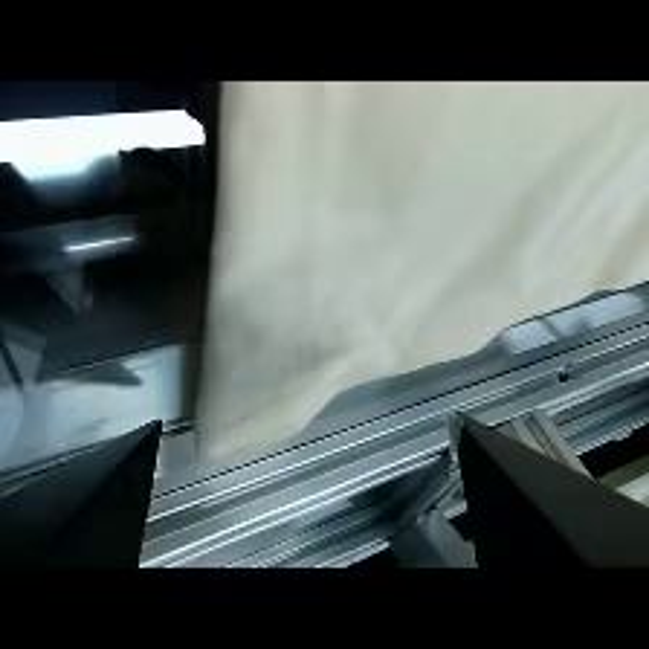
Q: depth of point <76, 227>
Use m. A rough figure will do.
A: 0.14 m
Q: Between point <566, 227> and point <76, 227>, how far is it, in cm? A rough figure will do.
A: 17 cm
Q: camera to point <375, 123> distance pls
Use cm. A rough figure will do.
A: 16 cm
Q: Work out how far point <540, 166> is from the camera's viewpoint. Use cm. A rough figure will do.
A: 21 cm
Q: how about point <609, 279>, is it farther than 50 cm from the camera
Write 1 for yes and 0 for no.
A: 0
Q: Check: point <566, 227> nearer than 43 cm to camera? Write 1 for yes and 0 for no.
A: 1
